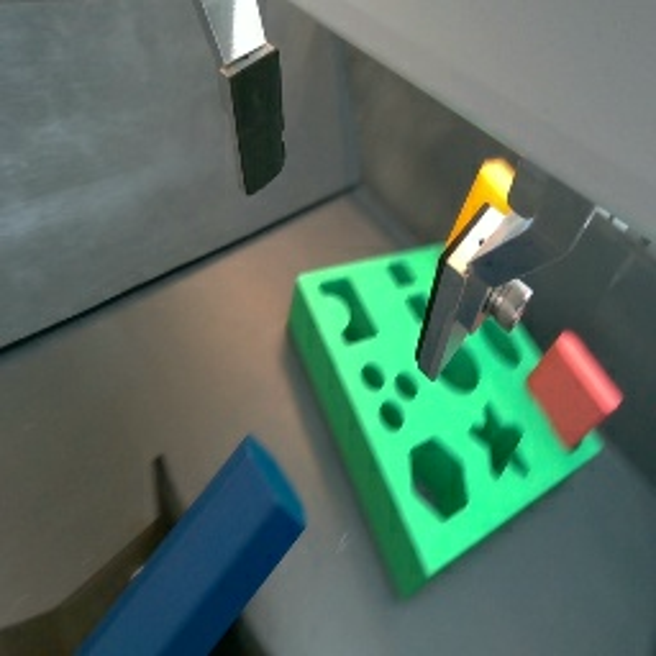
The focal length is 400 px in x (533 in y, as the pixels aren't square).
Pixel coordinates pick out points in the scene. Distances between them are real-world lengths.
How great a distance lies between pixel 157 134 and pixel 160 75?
0.05 metres

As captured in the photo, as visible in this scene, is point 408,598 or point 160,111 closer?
point 408,598

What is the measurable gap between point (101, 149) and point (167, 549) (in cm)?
30.3

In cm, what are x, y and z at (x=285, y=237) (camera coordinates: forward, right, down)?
(49.8, -4.4, -8.5)

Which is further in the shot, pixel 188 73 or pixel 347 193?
pixel 347 193

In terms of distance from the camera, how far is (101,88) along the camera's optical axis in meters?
0.38

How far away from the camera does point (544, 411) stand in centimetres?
38.3

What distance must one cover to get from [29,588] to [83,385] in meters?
0.12

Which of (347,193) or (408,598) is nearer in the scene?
(408,598)

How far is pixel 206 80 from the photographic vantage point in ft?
1.46

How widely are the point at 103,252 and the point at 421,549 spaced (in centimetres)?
33.8

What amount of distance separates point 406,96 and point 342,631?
0.48 metres

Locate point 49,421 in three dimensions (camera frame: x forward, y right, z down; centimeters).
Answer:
(31.3, -21.4, 5.6)

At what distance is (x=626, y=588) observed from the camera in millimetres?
370

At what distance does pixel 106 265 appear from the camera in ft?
1.23

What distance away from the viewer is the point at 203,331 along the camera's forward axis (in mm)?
394

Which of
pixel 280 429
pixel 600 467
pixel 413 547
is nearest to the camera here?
pixel 413 547

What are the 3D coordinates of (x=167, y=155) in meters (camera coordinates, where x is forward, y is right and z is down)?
(0.415, -0.159, -0.135)

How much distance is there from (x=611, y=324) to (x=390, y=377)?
273 millimetres

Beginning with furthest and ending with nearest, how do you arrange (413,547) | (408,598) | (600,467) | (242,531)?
(600,467) > (408,598) > (413,547) > (242,531)

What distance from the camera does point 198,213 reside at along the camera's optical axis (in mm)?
434

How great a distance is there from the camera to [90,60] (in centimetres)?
37.1

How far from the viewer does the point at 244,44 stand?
134 millimetres
